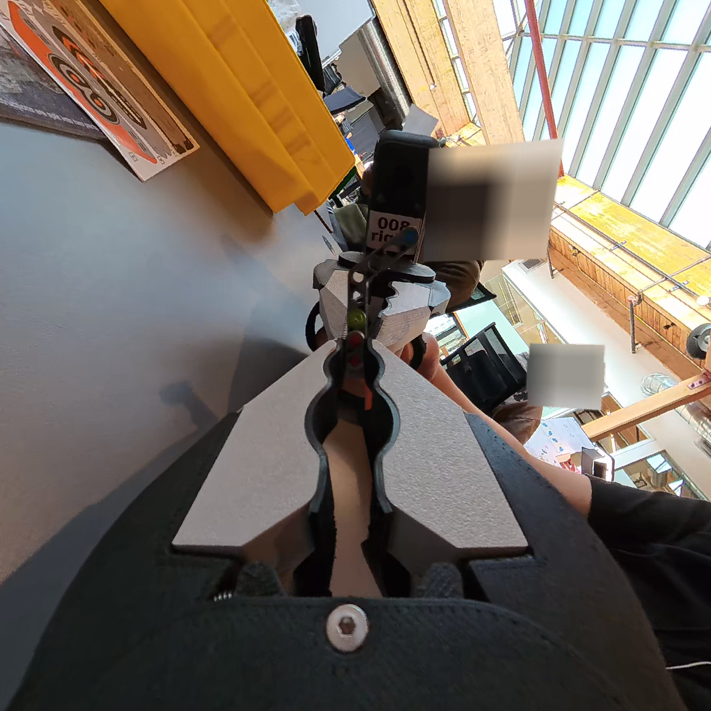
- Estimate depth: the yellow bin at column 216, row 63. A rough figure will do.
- 31 centimeters
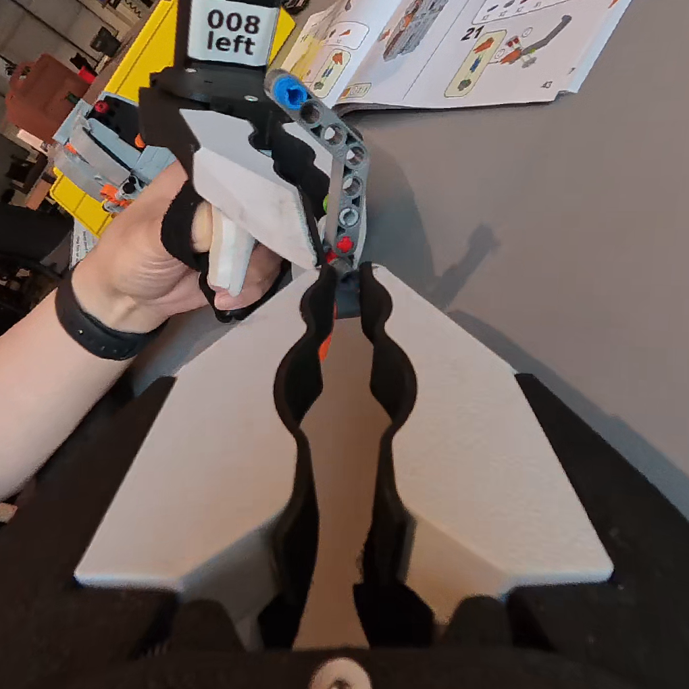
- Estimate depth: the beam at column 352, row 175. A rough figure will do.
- 14 centimeters
